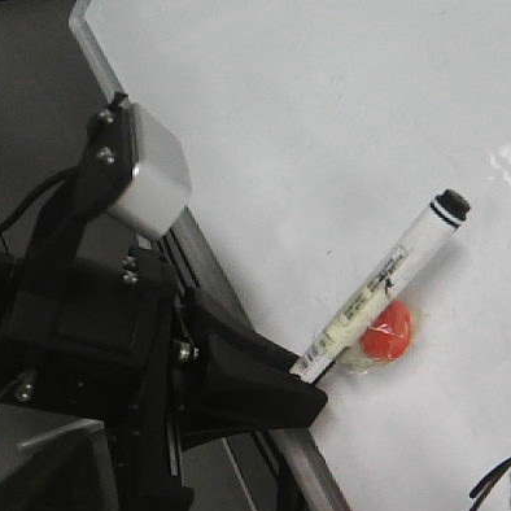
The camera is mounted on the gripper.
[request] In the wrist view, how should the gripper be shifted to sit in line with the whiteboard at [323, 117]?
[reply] Right by 0.4 inches, up by 1.6 inches
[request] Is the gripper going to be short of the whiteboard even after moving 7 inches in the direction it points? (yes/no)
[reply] Yes
